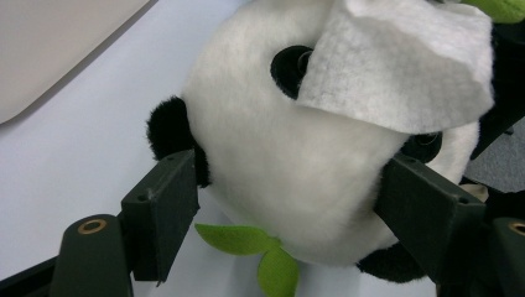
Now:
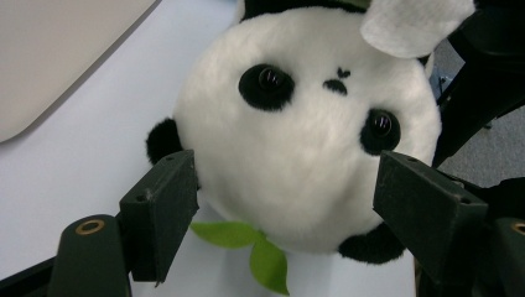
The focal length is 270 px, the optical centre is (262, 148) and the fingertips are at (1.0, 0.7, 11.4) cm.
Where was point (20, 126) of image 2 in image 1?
[19, 107]
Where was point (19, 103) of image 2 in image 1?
[17, 81]
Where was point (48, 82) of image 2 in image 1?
[49, 62]
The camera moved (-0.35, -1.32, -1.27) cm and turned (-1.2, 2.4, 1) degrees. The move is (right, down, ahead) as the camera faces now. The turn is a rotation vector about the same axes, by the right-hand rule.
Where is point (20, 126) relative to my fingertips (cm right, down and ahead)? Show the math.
Same point in image 1: (19, 107)
Lens distortion: small
Without the rotation = (19, 107) rotated by (1.2, -2.4, -1) degrees = (-4, 104)
Parallax in x = -4 − 20 = -24 px
Pixels from centre = -4 − 262 = -266 px
Depth = (focal length × move right − pixels from centre × move ahead) / parallax = (270 × (-0.35) − (-266) × (-1.27)) / (-24) = (-94.5 − 337.82) / (-24) = -432.32 / (-24) = 18.0 cm
Right of the camera ≈ -16.3 cm
Down from the camera ≈ -1.5 cm
Offset = (right, down, depth) − fingertips = (-16.3, -1.5, 18.0) − (1.0, 0.7, 11.4) = (-17.3, -2.2, 6.6) cm
Between the fingers? no
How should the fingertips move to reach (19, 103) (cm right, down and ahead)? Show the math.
Same point in image 1: (17, 81)
Lens distortion: small
Without the rotation = (17, 81) rotated by (1.2, -2.4, -1) degrees = (-7, 77)
Parallax in x = -7 − 19 = -26 px
Pixels from centre = -7 − 262 = -269 px
Depth = (focal length × move right − pixels from centre × move ahead) / parallax = (270 × (-0.35) − (-269) × (-1.27)) / (-26) = (-94.5 − 341.63) / (-26) = -436.13 / (-26) = 16.8 cm
Right of the camera ≈ -15.3 cm
Down from the camera ≈ -2.9 cm
Offset = (right, down, depth) − fingertips = (-15.3, -2.9, 16.8) − (1.0, 0.7, 11.4) = (-16.3, -3.6, 5.4) cm
Between the fingers? no
